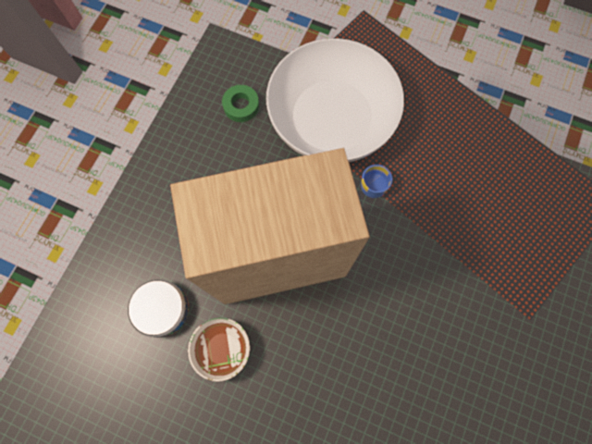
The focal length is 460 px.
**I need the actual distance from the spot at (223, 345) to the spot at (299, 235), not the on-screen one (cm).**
29.8

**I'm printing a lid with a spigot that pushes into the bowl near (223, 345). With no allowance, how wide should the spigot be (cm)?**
8.4

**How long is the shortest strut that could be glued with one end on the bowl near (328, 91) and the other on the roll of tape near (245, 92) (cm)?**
3.3

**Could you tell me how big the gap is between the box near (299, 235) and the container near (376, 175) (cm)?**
6.7

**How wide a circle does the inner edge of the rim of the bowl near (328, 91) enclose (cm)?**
21.6

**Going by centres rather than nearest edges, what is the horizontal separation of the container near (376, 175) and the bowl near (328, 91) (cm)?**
14.4

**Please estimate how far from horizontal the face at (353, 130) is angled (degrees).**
0

